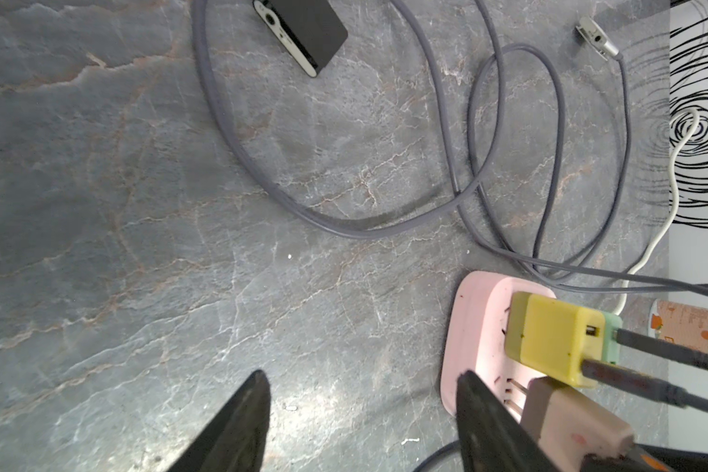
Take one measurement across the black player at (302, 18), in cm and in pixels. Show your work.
Actual size ≈ 3.1 cm
Endpoints: (277, 39), (327, 0)
Apparent size = √((327 − 277)² + (39 − 0)²) = 63 px
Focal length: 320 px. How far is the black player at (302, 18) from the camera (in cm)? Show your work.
Depth = focal length × actual size ÷ apparent size = 320 × 3.1 ÷ 63 = 15.7 cm
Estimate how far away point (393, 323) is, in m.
0.196
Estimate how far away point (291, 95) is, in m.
0.161
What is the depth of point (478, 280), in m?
0.223
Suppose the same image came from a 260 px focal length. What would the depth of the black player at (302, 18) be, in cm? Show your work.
Depth = focal length × actual size ÷ apparent size = 260 × 3.1 ÷ 63 = 12.8 cm
